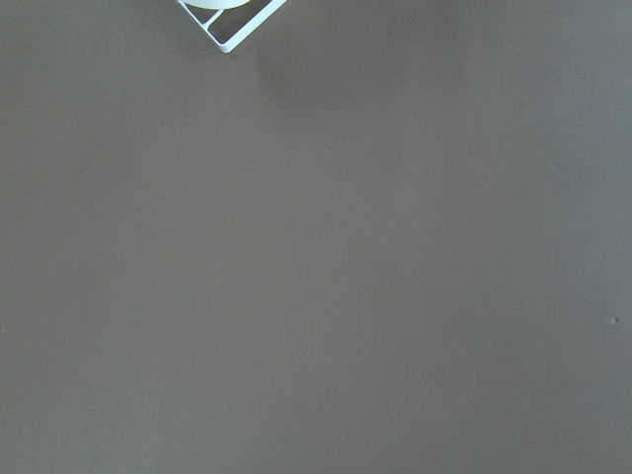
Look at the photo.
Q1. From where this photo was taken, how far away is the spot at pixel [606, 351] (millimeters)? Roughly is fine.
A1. 329 millimeters

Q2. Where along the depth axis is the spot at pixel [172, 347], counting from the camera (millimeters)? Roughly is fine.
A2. 356 millimeters

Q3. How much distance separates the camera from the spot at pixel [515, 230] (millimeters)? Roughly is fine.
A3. 336 millimeters

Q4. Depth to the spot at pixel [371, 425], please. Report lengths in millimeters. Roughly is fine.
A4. 341 millimeters

